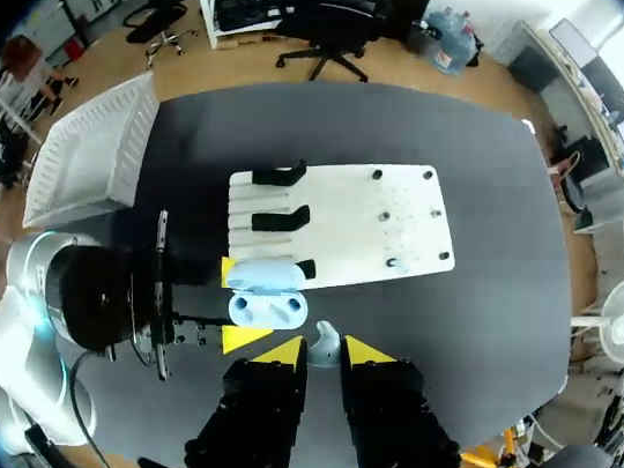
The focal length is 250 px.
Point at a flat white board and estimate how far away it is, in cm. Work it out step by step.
Location: (357, 214)
Edges: (333, 166), (344, 286)
Apparent span = √((344 - 333)² + (286 - 166)²) = 121 px
Real span ≈ 15.9 cm
Distance from the camera = focal length × real span / apparent span = 250 × 15.9 / 121 = 32.9 cm
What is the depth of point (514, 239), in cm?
34.5
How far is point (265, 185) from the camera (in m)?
0.30
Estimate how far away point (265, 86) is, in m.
0.34
